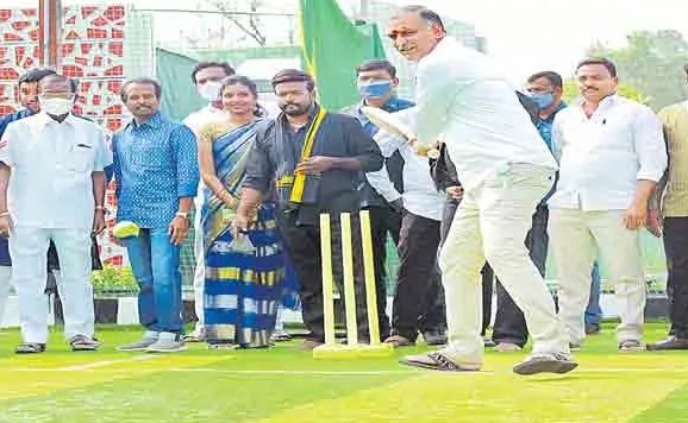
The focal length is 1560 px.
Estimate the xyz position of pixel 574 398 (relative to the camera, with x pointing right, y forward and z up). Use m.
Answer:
(0.99, 6.70, -0.81)

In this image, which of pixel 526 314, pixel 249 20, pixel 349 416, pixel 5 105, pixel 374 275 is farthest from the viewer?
pixel 249 20

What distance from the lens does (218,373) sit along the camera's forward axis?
27.6 ft

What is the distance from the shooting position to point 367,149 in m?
10.4

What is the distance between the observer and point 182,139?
10853 mm

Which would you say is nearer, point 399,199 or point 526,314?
point 526,314

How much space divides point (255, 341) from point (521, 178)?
359 cm

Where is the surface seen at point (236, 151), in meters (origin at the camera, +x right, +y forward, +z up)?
(-0.77, 11.10, 0.43)

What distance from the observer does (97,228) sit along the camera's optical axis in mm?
11219

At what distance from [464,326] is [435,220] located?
2.67 meters

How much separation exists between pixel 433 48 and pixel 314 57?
6.69 m

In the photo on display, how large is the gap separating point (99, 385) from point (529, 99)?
11.4ft

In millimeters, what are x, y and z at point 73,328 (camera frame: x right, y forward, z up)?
(-1887, 10877, -817)

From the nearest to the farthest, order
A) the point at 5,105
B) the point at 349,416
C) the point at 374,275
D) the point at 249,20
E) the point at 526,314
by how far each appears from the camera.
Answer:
1. the point at 349,416
2. the point at 526,314
3. the point at 374,275
4. the point at 5,105
5. the point at 249,20

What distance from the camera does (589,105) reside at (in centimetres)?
1024

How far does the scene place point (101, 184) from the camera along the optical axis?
11.2m

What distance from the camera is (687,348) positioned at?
32.8 feet

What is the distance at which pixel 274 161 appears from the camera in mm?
10621

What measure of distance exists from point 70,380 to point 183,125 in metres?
3.22

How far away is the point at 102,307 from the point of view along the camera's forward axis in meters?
14.5

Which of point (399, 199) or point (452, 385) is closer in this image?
point (452, 385)

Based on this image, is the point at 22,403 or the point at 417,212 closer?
the point at 22,403

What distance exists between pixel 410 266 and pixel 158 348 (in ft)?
5.90
